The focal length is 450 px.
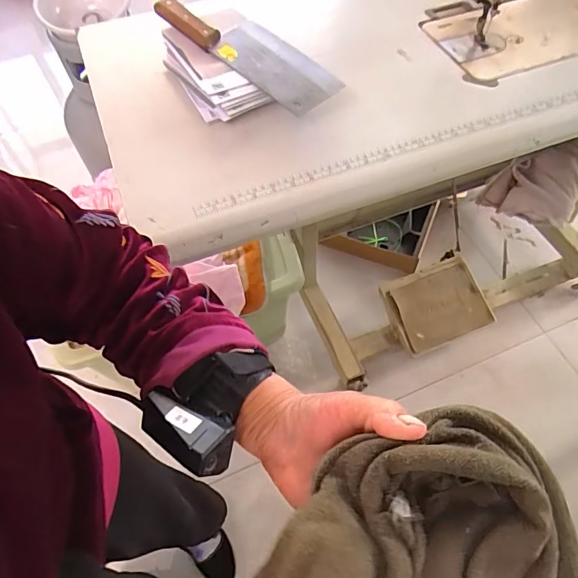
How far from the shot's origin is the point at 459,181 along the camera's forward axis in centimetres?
133.2

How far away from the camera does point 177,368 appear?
1.011ft

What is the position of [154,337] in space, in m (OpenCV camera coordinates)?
(-0.097, 0.035, 0.322)

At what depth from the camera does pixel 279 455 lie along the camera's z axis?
0.942 feet

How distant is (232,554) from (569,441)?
0.917 metres

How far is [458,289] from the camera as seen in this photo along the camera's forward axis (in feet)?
4.121

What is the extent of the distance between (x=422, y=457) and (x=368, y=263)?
128.0 centimetres

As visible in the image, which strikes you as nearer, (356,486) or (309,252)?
(356,486)

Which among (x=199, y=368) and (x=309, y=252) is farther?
(x=309, y=252)

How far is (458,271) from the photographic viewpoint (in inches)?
51.00

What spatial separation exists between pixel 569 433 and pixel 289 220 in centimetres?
109.3

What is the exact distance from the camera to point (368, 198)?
590 mm

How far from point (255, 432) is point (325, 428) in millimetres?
57

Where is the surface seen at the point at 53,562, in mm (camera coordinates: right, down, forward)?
(-125, 146, 235)

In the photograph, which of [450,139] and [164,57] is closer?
[450,139]

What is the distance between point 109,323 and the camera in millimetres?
328

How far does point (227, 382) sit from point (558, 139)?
1.988 ft

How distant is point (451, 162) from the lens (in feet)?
1.974

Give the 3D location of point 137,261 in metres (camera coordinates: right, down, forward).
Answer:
(-0.116, -0.021, 0.345)

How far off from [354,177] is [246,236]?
158 mm

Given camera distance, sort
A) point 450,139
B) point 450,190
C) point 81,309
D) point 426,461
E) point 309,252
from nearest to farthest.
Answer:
point 426,461, point 81,309, point 450,139, point 309,252, point 450,190

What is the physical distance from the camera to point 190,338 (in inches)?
12.44

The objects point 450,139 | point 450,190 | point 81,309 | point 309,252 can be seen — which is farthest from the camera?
point 450,190
